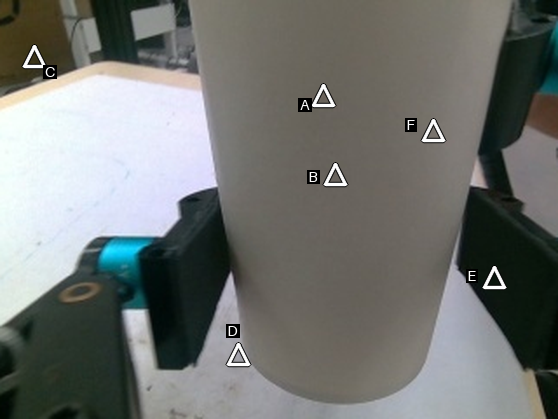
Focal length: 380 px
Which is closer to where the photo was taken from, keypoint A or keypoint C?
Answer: keypoint A
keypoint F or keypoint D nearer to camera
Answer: keypoint F
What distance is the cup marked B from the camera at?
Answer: approx. 2.6 in
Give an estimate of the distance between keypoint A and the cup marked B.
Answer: approx. 0.5 in
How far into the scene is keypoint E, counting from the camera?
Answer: approx. 3.3 in
